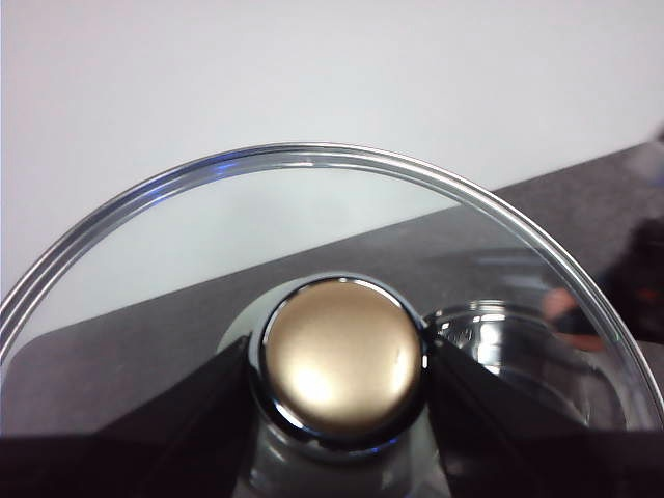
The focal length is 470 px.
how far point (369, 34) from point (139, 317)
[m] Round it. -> 0.55 meters
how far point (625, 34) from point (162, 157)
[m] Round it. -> 0.81 meters
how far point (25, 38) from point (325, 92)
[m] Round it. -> 0.38 meters
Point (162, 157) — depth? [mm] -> 678 millimeters
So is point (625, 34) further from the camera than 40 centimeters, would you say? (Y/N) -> Y
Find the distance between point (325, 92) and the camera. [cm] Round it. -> 71 centimeters
